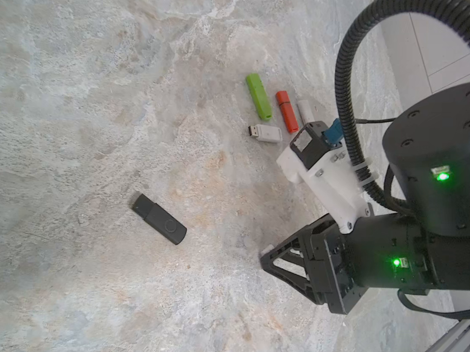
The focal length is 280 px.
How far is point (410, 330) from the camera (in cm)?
47.2
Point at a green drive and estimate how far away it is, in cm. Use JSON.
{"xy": [258, 96], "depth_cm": 35.4}
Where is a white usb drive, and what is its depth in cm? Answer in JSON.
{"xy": [265, 132], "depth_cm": 35.0}
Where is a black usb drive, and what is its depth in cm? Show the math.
Position in the image: (159, 218)
Edge pixels: (135, 200), (183, 238)
Span in pixels = sqrt((183 - 135)**2 + (238 - 200)**2) = 61 px
Physical span ~ 5.4 cm
Distance = focal length * physical span / span in pixels = 280 * 5.4 / 61 = 24.8 cm
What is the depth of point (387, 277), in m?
0.217
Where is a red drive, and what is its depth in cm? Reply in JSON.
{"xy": [286, 111], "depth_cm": 38.2}
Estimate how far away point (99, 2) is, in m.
0.261
